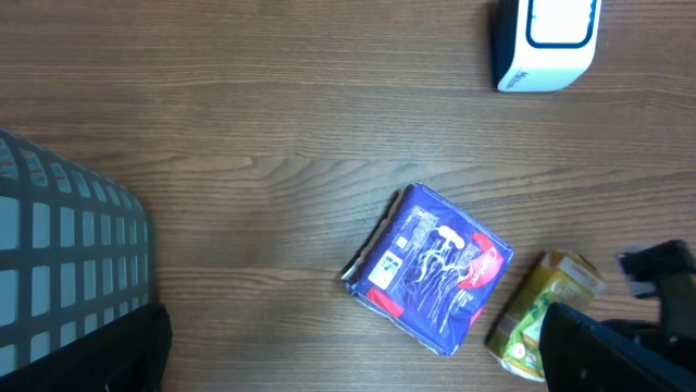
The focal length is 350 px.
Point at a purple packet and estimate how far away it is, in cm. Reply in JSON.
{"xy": [424, 273], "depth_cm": 33.7}
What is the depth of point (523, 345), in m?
0.34
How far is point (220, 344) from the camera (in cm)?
37.8
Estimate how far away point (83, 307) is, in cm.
23.0
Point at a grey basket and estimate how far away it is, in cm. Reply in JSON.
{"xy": [76, 227], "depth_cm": 23.1}
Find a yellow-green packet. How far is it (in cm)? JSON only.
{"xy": [567, 281], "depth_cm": 36.1}
